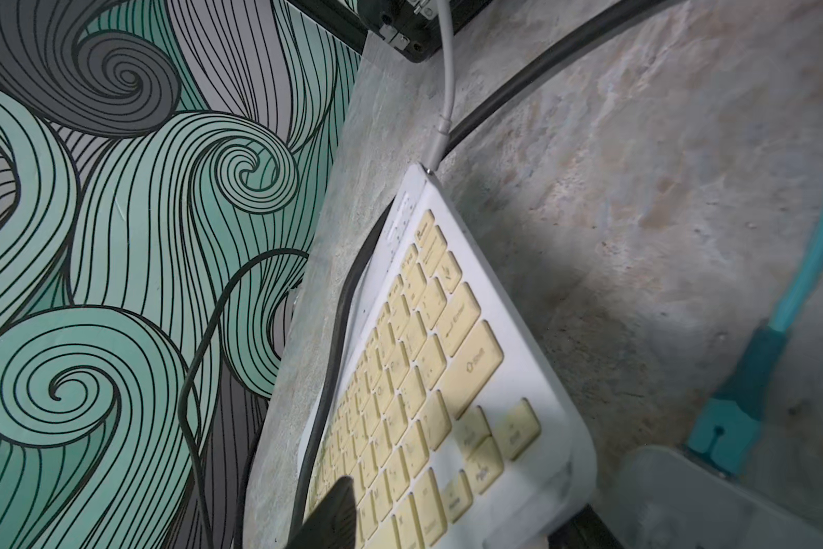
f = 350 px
Q: Work out how far left or right the teal plug at pixel [725, 429] is from the claw.
A: 6.7 cm right
Q: What's the range from the camera to the teal plug at pixel [725, 429]?
A: Approximately 8.4 cm
